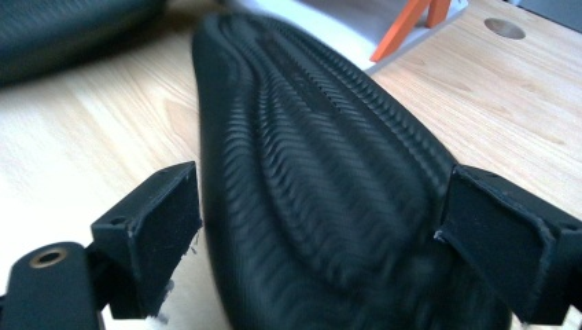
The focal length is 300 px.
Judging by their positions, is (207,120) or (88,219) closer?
(88,219)

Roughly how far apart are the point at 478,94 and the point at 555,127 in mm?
69

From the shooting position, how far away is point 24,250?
145 mm

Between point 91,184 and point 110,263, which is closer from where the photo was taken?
point 110,263

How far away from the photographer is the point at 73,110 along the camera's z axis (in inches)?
8.01

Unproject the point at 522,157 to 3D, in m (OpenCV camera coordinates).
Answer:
(0.184, -0.006, 0.234)

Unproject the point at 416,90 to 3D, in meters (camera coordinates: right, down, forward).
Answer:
(0.115, -0.068, 0.272)

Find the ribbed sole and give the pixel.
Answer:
[309,153]

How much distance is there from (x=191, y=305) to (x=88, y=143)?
12.8cm

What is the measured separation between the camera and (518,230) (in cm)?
6.8

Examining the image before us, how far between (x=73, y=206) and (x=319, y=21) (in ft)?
0.89

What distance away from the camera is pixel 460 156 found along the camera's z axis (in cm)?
22.8

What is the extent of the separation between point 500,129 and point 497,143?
0.063 feet

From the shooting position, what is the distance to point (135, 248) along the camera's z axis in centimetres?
6.4

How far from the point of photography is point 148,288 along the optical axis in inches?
2.75

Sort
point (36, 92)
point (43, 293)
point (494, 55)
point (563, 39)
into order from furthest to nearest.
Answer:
point (563, 39) > point (494, 55) > point (36, 92) > point (43, 293)

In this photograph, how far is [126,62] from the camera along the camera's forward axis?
241 mm

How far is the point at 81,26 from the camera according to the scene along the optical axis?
21.8 centimetres
